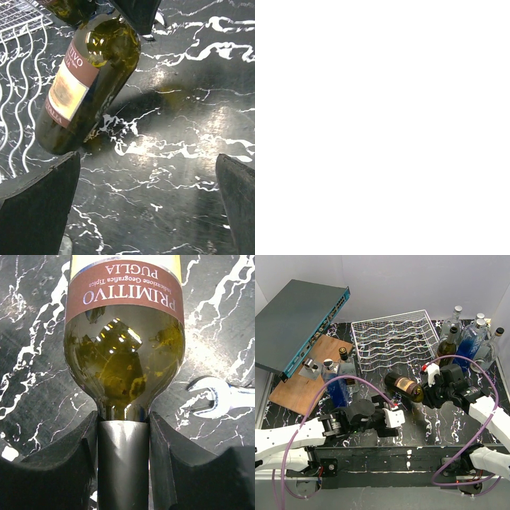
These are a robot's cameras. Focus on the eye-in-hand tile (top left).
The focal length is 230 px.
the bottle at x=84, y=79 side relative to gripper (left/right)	Left
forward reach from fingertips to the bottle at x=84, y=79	0.113 meters
